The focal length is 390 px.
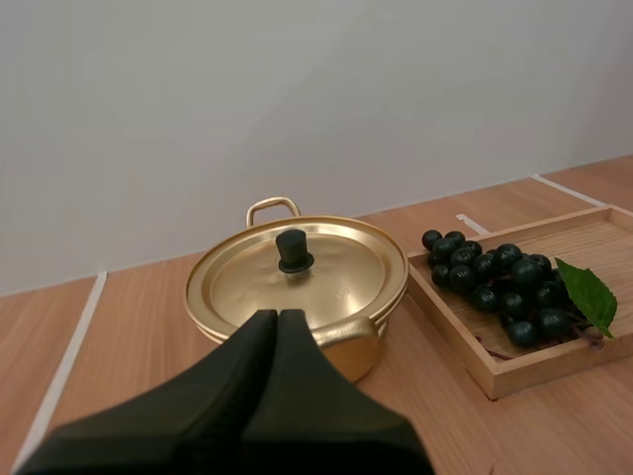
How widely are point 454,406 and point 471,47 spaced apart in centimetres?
40.9

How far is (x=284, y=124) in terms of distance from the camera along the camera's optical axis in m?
0.446

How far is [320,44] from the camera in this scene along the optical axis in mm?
417

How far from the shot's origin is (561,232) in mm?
414

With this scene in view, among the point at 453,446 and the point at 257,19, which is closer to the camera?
the point at 453,446

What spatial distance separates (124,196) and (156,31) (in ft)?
0.590

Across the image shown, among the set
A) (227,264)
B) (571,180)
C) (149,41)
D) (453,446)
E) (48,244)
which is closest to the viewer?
(453,446)

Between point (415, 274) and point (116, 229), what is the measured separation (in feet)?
1.135

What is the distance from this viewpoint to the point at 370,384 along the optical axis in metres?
0.283

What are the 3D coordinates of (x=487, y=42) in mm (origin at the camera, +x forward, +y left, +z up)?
(464, -199, 237)

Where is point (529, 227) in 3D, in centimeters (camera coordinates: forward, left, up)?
(40.3, -21.7, 1.0)

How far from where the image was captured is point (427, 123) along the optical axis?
1.617 feet

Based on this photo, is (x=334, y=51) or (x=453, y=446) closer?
(x=453, y=446)

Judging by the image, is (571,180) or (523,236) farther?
(571,180)

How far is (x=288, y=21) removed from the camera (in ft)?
1.306

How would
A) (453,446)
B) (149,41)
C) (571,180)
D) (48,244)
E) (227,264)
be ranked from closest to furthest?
(453,446), (227,264), (149,41), (48,244), (571,180)

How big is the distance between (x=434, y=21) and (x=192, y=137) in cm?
30.5

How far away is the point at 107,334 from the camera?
0.367 m

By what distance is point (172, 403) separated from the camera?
0.212 feet

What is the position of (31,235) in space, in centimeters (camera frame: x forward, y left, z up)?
(42.9, 33.0, 0.1)

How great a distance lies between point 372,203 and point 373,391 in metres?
0.295

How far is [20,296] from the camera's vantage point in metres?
0.447

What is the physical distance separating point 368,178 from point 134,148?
11.06 inches
